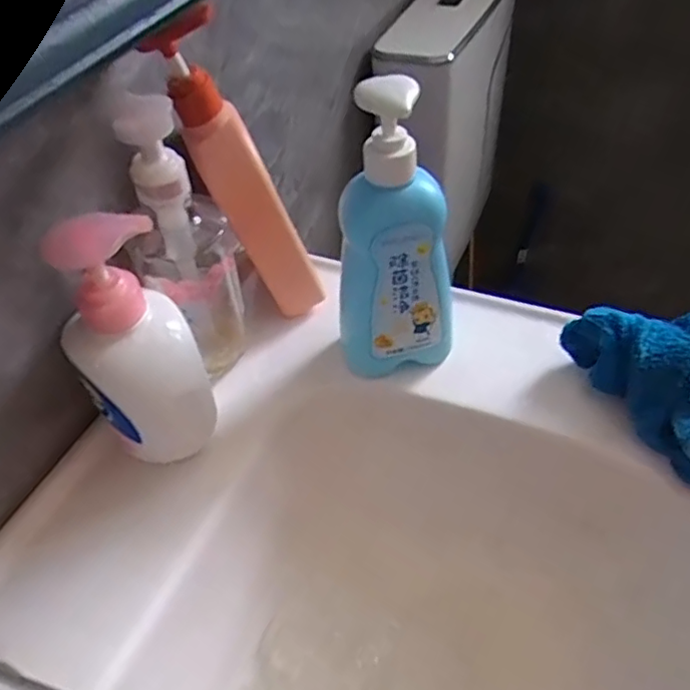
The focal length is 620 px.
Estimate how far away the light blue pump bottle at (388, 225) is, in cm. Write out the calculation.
Edges: (392, 73), (396, 369)
Physical size ≈ 19.4 cm
Apparent size = √((396 - 392)² + (369 - 73)²) = 296 px
Distance from the camera = focal length · physical size / apparent size = 620 · 19.4 / 296 = 40.6 cm
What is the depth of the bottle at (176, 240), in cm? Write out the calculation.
Edges: (113, 102), (235, 360)
Physical size ≈ 19.3 cm
Apparent size = √((235 - 113)² + (360 - 102)²) = 285 px
Distance from the camera = focal length · physical size / apparent size = 620 · 19.3 / 285 = 42.0 cm
